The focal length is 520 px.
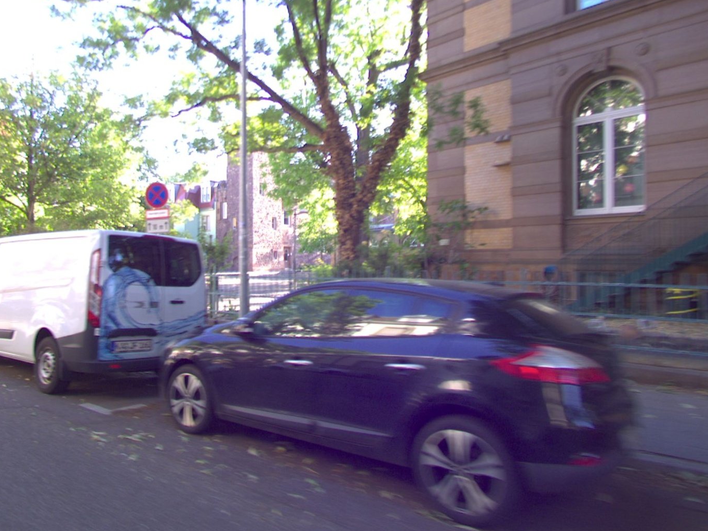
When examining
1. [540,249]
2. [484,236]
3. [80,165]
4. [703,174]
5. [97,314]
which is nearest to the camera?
[97,314]

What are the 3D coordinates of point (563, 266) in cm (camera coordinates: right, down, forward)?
(470, 2, 1253)

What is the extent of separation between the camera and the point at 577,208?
13.0 meters

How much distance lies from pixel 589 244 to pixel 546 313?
1002 cm

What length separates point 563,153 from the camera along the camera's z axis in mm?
12678

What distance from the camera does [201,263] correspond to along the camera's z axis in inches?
265

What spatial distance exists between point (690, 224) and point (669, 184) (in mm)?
860

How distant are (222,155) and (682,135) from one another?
37.4 feet

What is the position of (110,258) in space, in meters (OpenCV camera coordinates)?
(-2.80, -0.08, 5.65)

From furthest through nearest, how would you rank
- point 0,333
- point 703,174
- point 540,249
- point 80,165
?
point 80,165
point 540,249
point 703,174
point 0,333

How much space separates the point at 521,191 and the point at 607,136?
2.09 m

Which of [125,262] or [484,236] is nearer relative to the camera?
[125,262]

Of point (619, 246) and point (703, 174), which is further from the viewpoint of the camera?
point (619, 246)

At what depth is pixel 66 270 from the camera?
585 cm

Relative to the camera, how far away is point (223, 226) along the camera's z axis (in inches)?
2203

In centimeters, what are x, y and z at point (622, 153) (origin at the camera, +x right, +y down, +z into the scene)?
(605, -249, 1265)

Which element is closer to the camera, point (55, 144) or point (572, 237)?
point (572, 237)

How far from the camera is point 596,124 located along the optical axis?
13.1 metres

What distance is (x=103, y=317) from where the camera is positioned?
5512 mm

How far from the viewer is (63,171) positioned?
18.8 m

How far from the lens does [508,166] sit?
541 inches

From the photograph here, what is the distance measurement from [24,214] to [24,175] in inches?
94.6

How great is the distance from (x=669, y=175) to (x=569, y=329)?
31.6 feet
